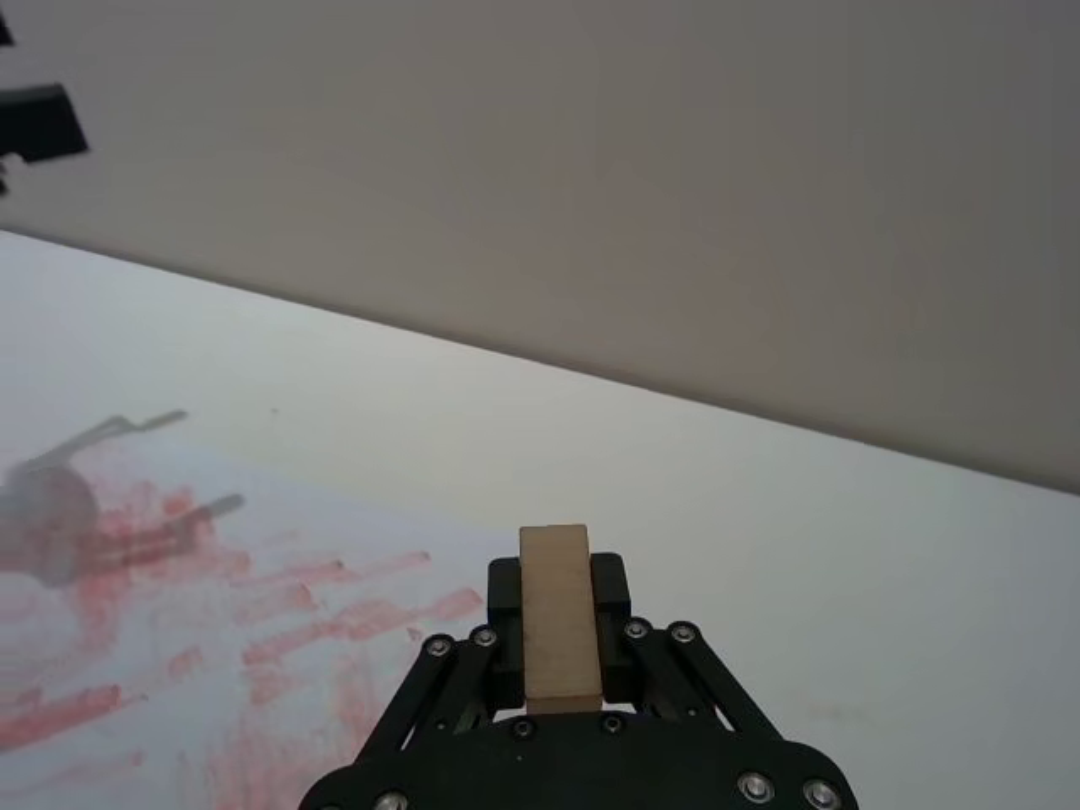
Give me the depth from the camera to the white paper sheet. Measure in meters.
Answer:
0.271
